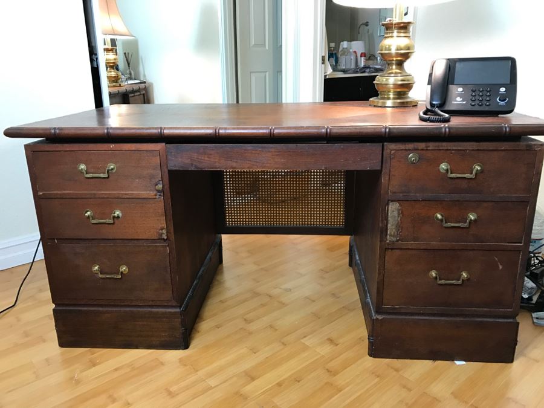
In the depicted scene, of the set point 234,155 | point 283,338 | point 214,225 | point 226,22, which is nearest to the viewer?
point 234,155

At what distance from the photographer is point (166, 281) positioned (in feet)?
4.30

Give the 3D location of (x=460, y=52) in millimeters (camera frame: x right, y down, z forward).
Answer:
(937, -755, 2129)

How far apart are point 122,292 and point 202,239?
41cm

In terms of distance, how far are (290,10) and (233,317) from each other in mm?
2034

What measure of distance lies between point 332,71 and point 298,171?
2.15 metres

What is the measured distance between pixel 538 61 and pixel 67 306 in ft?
7.00

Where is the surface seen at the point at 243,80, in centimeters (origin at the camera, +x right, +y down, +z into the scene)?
(-23, -101, 348)

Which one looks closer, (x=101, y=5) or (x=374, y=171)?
(x=374, y=171)

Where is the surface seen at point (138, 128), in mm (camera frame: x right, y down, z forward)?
(-362, -204, 1156)

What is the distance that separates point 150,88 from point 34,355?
6.10 feet

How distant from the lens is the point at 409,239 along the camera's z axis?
3.97 ft

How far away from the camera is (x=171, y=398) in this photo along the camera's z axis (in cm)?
118

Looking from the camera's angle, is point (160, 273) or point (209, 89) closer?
point (160, 273)

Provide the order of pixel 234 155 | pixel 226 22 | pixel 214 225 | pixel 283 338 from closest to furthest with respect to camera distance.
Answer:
pixel 234 155
pixel 283 338
pixel 214 225
pixel 226 22

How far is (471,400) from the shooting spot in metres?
1.15

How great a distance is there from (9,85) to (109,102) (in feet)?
1.48

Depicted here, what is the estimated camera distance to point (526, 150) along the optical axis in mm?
1103

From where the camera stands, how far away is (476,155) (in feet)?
3.67

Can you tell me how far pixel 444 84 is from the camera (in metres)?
1.27

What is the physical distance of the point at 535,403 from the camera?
112cm

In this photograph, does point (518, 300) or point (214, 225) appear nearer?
point (518, 300)

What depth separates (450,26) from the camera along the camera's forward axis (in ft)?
7.01
